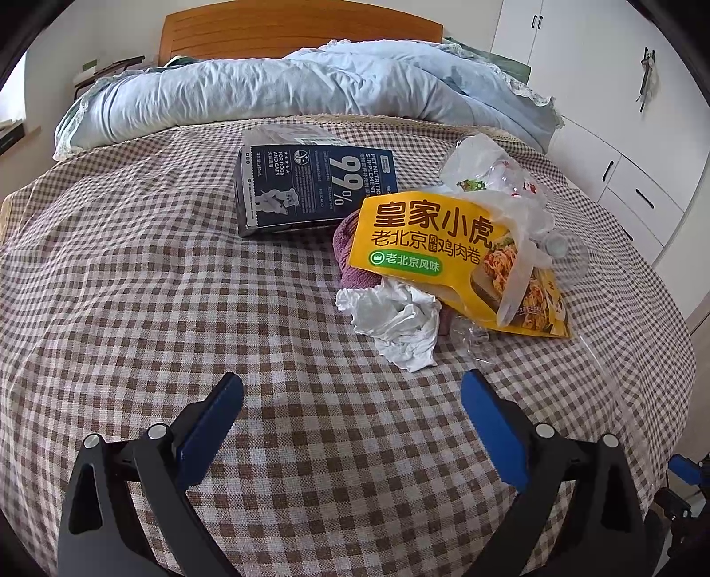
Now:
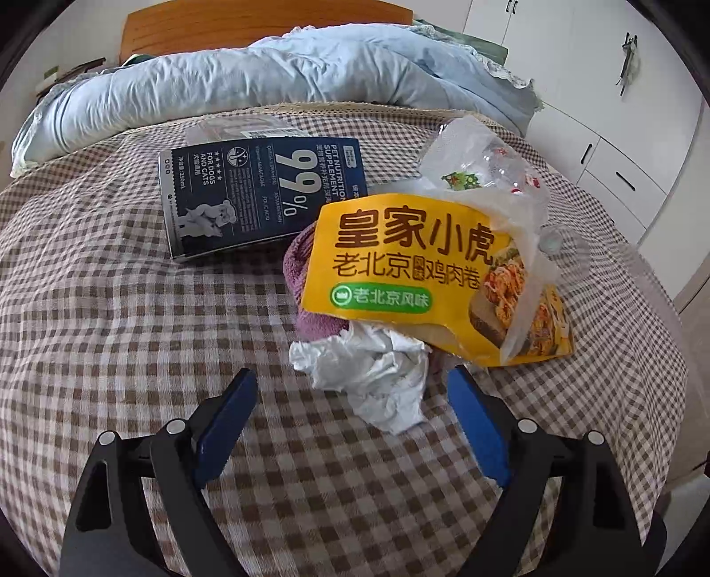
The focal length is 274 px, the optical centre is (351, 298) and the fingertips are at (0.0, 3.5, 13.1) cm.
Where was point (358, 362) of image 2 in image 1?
[385, 310]
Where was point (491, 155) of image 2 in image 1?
[498, 167]
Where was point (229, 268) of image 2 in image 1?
[286, 243]
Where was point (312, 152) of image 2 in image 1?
[356, 159]
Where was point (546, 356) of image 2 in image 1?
[540, 332]
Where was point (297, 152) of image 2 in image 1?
[345, 158]
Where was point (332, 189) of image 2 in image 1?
[371, 188]
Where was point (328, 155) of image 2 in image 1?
[368, 162]
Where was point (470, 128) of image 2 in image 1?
[481, 144]
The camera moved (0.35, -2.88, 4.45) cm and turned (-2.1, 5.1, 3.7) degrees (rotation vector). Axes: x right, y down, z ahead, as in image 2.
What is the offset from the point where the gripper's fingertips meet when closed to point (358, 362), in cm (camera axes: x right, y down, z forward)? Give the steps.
Same point in image 1: (385, 310)
Lens distortion: small
Corrected for the turn = (385, 310) rotated by (2.1, -5.1, -3.7) degrees = (361, 298)
Shift in y = 298 - 362 = -64 px
Pixels from centre = 298 - 298 = 0 px
Depth = (focal length × move down - pixels from centre × move ahead) / shift = (274 × (-2.88) - 0 × 4.45) / (-64) = (-789.12 - 0) / (-64) = -789.12 / (-64) = 12.3 cm
Right of the camera = (x - centre x) × depth / focal length = (358 - 351) × 12.3 / 274 = 0.3 cm
Down from the camera = (y - centre y) × depth / focal length = (362 - 298) × 12.3 / 274 = 2.9 cm
From the fingertips = (right, down, depth) - fingertips = (0.3, 2.9, 12.3) - (0.0, 3.5, 13.1) = (0.3, -0.6, -0.8) cm
If I closed now, would that point be between the fingertips? yes
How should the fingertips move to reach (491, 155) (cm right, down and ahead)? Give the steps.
Same point in image 1: (498, 167)
Lens distortion: too large to triangulate
Estimated depth ≈ 14.5 cm
Right of the camera ≈ 9.2 cm
Down from the camera ≈ -9.4 cm
From the fingertips = (right, down, depth) - fingertips = (9.2, -9.4, 14.5) - (0.0, 3.5, 13.1) = (9.2, -12.9, 1.4) cm
If I closed now, would that point be between the fingertips? no
